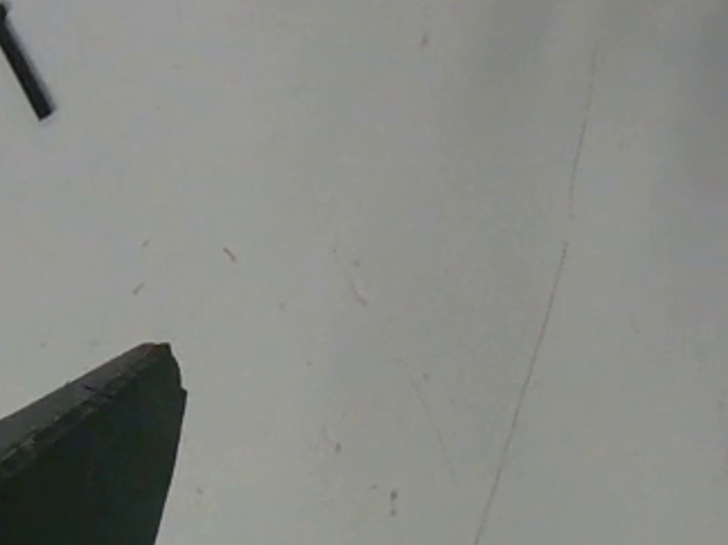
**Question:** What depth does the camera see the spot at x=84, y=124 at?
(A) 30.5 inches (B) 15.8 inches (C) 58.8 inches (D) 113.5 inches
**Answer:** B

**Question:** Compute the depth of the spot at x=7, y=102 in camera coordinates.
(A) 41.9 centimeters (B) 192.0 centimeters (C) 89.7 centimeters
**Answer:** A

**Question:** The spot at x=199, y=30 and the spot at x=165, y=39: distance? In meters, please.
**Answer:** 0.015 meters

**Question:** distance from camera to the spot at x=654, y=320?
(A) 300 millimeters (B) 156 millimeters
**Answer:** A

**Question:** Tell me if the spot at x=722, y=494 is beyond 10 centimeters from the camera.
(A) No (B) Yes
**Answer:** B

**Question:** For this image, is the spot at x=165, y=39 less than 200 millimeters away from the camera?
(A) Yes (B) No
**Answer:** B

